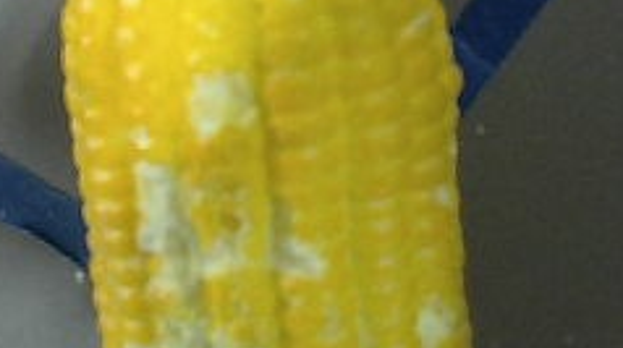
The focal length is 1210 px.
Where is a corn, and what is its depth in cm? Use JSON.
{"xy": [260, 64], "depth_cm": 14.2}
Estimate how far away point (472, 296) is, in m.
0.20
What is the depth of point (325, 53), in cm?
14.4
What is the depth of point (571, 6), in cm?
19.1
